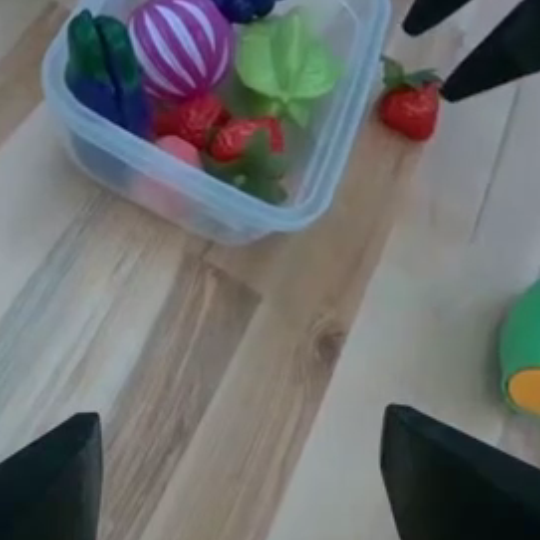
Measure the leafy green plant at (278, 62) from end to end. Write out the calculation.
Real span: about 4.8 cm
Endpoints: (249, 24), (312, 106)
Span in the image = sqrt((312 - 249)^2 + (106 - 24)^2) = 103 px
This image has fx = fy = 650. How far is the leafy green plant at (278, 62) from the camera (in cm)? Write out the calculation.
Distance = focal length * real span / span in the image = 650 * 4.8 / 103 = 30.3 cm
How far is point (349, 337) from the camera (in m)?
0.297
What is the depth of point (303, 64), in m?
0.289
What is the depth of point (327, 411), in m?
0.278
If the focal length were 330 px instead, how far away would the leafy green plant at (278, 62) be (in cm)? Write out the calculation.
Distance = focal length * real span / span in the image = 330 * 4.8 / 103 = 15.4 cm
